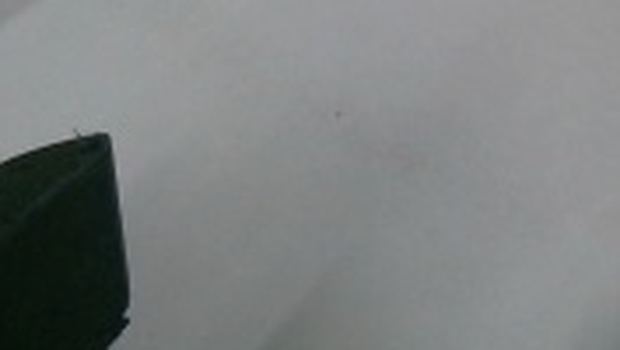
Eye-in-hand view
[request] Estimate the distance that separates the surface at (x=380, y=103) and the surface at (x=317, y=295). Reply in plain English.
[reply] Straight-line distance, the surface at (x=380, y=103) to the surface at (x=317, y=295): 0.042 metres.
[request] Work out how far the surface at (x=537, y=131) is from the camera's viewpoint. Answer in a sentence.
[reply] The distance from the camera to the surface at (x=537, y=131) is 0.146 metres.
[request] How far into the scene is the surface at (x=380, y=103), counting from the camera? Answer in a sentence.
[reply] The surface at (x=380, y=103) lies at roughly 0.151 metres from the camera.
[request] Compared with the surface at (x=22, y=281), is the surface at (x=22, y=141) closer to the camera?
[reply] No.
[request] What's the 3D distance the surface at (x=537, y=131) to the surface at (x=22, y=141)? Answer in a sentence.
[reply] Measured point to point, the surface at (x=537, y=131) and the surface at (x=22, y=141) are 0.097 metres apart.
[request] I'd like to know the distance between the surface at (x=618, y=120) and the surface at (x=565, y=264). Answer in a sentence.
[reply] A straight line from the surface at (x=618, y=120) to the surface at (x=565, y=264) would be 0.035 metres long.
